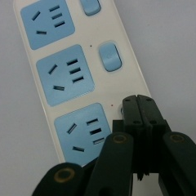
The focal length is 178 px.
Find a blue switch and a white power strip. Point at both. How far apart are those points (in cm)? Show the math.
Blue switch: at (109, 58), depth ≈ 11.5 cm
White power strip: at (72, 74), depth ≈ 12.0 cm
Difference in the image plane ≈ 2.8 cm
Depth difference = 12.0 − 11.5 = 0.5 cm
Distance = √(difference in the image plane² + depth difference²) = √(2.8² + 0.5²) = 2.8 cm
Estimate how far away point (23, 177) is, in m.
0.146
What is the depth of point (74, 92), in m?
0.117
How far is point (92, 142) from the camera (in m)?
0.112
